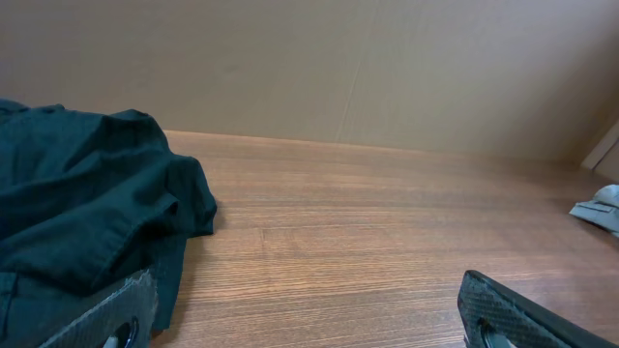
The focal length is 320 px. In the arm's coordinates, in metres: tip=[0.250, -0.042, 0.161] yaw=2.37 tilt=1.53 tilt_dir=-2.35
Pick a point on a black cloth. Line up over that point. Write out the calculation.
Black cloth: at (108, 201)
Where the gripper would land: below the image
Offset right in the image: about -0.143 m
Offset up in the image: about 0.138 m
Image right, in the arm's axes = (cos(yaw), sin(yaw)) = (cos(2.37), sin(2.37)) = (-0.717, 0.697)
Image up, in the arm's axes = (-sin(yaw), cos(yaw)) = (-0.697, -0.717)
Move = offset right * image right + offset up * image up = -0.143 * (-0.717, 0.697) + 0.138 * (-0.697, -0.717) = (0.006, -0.199) m
Goal = tip + move = (0.250, -0.042) + (0.006, -0.199) = (0.256, -0.241) m
Distance to move = sqrt(0.006^2 + (-0.199)^2) = 0.199 m
Lined up already (within 0.02 m)? 0.199 >= 0.02, so no
